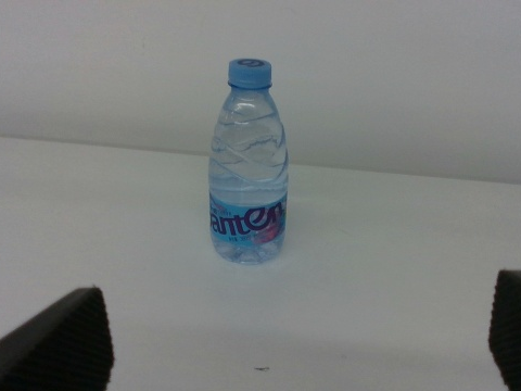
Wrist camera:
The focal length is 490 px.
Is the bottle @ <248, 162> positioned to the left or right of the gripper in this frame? Left!
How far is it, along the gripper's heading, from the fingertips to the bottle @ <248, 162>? 243 mm ahead.
